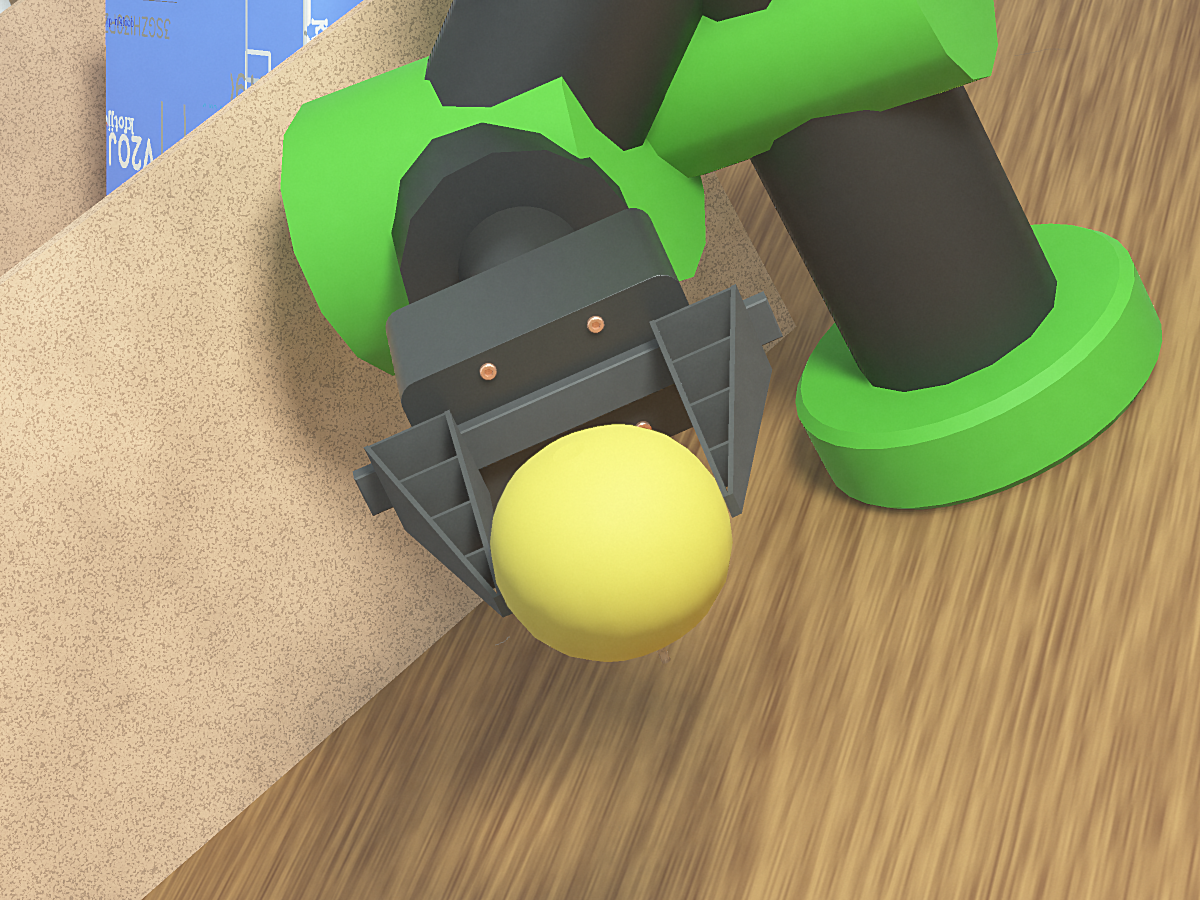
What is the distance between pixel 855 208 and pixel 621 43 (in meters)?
0.113

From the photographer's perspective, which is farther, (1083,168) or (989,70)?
(1083,168)

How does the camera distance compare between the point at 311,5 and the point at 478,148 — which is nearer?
the point at 478,148

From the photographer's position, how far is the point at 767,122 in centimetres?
104.0

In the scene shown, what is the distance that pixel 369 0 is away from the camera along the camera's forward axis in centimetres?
113.4

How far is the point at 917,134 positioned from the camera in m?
1.050

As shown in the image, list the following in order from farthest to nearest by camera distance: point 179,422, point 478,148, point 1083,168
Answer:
point 1083,168 > point 179,422 > point 478,148

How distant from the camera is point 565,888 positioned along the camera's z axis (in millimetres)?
1012

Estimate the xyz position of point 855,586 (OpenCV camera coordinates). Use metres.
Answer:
(0.090, 0.048, 1.079)

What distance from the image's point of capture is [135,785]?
1126mm

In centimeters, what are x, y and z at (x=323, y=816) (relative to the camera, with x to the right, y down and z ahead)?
(-10.1, 13.3, 112.2)

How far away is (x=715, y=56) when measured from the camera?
1.023 meters

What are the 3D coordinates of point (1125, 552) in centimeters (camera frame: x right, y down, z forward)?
(17.4, 3.4, 101.8)

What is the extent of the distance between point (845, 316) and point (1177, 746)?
0.778 ft

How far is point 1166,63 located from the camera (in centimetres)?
129.9

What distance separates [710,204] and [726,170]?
197mm

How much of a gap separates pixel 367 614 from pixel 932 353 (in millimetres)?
242

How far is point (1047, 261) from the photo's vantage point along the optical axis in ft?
3.643

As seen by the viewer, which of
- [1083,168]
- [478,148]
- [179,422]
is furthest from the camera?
[1083,168]

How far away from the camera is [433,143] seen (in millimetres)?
1013

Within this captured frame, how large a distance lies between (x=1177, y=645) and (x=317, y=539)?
34.4 cm

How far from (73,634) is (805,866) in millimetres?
297

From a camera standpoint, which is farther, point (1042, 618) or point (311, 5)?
point (311, 5)
